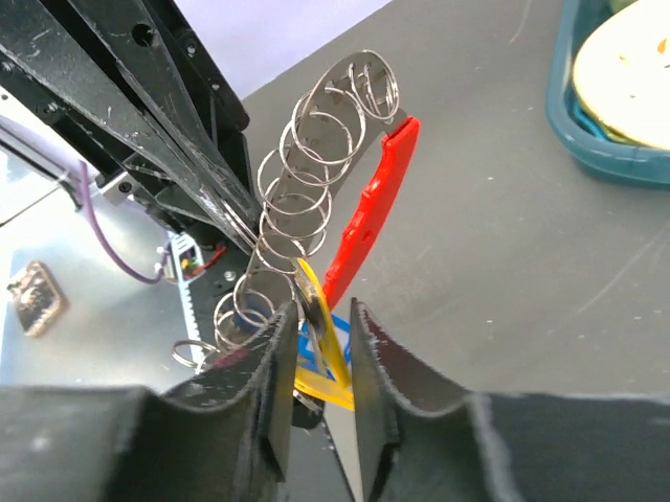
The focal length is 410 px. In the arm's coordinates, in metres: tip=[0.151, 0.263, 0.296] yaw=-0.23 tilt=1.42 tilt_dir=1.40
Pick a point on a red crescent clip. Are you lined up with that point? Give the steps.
Red crescent clip: pixel (378, 198)
Where the gripper would land if lowered straight down: (331, 317)
Gap right in the image ≈ 0.021 m
Gap up in the image ≈ 0.052 m
Image right, in the arm's axes = (cos(yaw), sin(yaw)) = (cos(-0.23), sin(-0.23)) = (0.974, -0.228)
Image up, in the arm's axes = (-sin(yaw), cos(yaw)) = (0.228, 0.974)
Move = gap right · image right + gap up · image up = 0.021 · (0.974, -0.228) + 0.052 · (0.228, 0.974) = (0.032, 0.046) m
Target = tip + move = (0.151, 0.263) + (0.032, 0.046) = (0.183, 0.309) m
Distance to move = √(0.032² + 0.046²) = 0.056 m
Lined up (within 0.02 m)? 0.056 ≥ 0.02, so no
